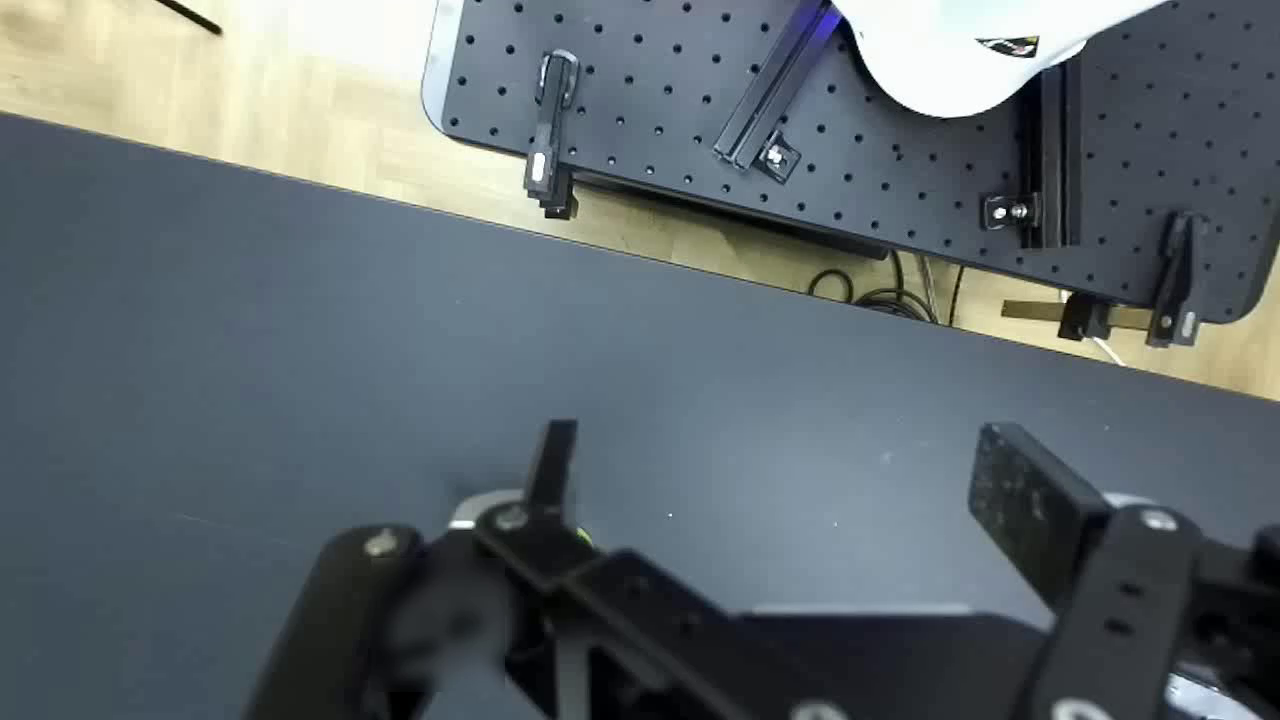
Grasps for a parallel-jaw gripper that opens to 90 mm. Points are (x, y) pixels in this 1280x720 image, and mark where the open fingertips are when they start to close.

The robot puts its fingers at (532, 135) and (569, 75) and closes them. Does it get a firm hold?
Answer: No

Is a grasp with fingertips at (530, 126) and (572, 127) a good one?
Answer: Yes

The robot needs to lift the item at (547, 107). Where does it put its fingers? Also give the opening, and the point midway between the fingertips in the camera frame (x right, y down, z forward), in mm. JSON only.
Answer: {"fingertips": [[526, 121], [575, 129]], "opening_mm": 37, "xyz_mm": [-69, -178, 550]}

